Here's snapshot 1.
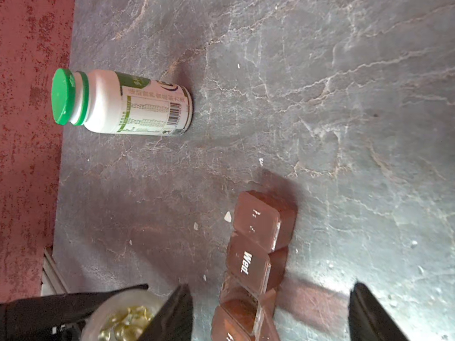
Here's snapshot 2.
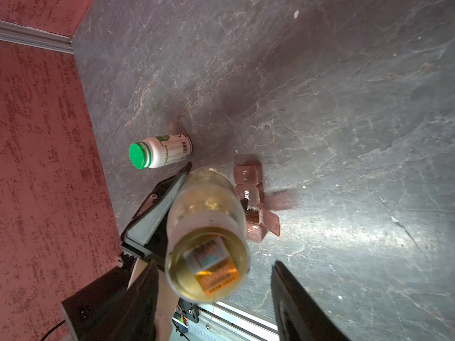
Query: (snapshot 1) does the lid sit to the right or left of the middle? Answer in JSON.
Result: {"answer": "left"}
